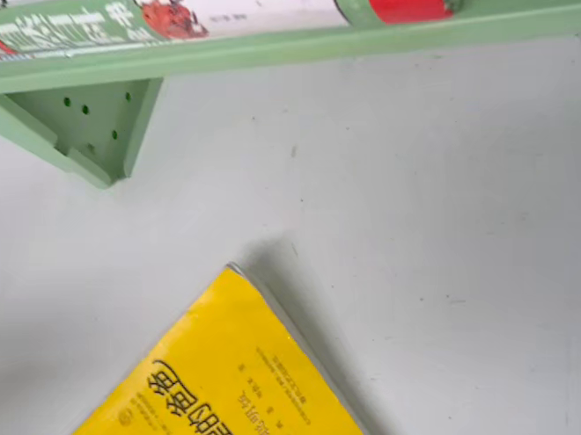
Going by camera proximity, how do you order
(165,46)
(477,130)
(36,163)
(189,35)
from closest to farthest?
(189,35)
(165,46)
(477,130)
(36,163)

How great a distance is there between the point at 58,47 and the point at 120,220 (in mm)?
157

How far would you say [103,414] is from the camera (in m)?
0.33

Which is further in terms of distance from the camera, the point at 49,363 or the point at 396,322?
the point at 49,363

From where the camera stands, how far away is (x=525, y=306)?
27.2cm

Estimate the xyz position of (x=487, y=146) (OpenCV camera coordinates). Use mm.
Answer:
(100, -32, 315)

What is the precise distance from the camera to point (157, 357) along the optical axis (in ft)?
1.06

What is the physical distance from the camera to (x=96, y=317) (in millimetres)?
387

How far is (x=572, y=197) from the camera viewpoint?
28.4cm

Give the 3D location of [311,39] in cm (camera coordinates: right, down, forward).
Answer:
(0.7, -5.9, 22.3)

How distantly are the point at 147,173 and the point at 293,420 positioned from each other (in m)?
0.21

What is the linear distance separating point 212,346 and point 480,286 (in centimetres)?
13.8

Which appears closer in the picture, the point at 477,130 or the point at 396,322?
the point at 396,322

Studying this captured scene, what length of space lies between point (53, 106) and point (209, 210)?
11.7 cm

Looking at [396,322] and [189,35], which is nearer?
[189,35]

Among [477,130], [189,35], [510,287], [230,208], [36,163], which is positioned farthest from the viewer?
[36,163]

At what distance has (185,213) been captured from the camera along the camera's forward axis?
1.281ft

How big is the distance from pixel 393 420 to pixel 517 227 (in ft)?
0.34

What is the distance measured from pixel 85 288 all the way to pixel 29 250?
0.08 m

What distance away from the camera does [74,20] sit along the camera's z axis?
0.25 metres

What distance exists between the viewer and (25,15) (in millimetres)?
262

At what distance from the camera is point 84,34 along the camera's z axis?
0.26m

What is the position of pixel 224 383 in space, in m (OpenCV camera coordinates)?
(-0.035, 0.082, 0.300)
